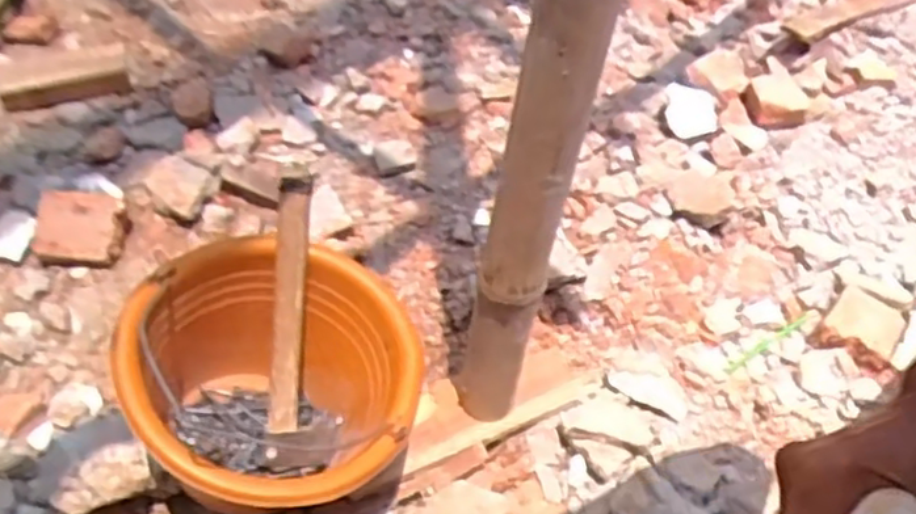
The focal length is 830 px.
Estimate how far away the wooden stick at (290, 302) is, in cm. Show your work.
Edges: (295, 171), (279, 434)
True size ≈ 24.4 cm
Size in the image = √((295 − 279)² + (434 − 171)²) = 263 px
Distance from the camera = focal length × true size / size in the image = 830 × 24.4 / 263 = 77.0 cm
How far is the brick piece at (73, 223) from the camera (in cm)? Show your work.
Edges: (35, 229), (127, 229)
True size ≈ 11.1 cm
Size in the image = 127 − 35 = 92 px
Distance from the camera = focal length × true size / size in the image = 830 × 11.1 / 92 = 100.1 cm
